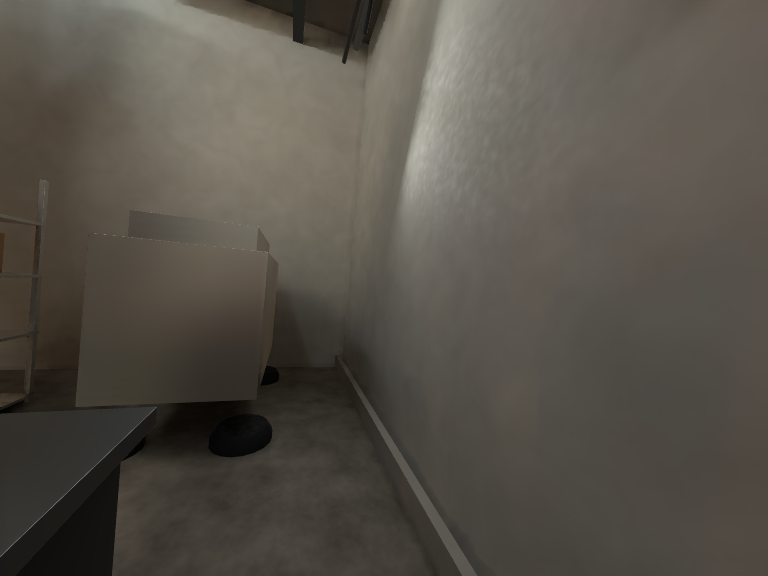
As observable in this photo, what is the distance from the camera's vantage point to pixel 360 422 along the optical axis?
8.628ft

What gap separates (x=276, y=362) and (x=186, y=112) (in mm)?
3455

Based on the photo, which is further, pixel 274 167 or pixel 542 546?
pixel 274 167

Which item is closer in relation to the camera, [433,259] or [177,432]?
[433,259]

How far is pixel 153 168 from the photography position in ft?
11.51

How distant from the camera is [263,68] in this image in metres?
3.85

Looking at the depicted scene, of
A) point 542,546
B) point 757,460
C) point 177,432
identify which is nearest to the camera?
point 757,460

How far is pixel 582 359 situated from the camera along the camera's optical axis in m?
0.84

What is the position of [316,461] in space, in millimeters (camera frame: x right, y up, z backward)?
(-479, -1230, -2010)

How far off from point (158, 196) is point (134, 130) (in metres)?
0.80

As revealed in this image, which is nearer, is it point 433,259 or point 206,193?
point 433,259

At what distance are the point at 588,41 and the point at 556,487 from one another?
140.4 centimetres

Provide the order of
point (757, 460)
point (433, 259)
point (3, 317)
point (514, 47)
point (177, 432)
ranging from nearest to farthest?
1. point (757, 460)
2. point (514, 47)
3. point (433, 259)
4. point (177, 432)
5. point (3, 317)

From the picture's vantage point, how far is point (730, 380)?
1.824ft

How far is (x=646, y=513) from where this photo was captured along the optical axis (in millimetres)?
665

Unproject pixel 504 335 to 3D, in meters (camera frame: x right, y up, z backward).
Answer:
(0.486, -0.191, -1.143)

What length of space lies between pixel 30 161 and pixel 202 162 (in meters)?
1.68

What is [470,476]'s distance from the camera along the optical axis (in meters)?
1.27

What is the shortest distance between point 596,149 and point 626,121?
0.288 feet

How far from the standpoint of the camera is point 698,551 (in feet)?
1.90

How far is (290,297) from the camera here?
405.8 centimetres

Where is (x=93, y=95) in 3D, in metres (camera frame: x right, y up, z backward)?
(-3.389, 2.246, -3.307)

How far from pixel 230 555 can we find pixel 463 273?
170.6 cm
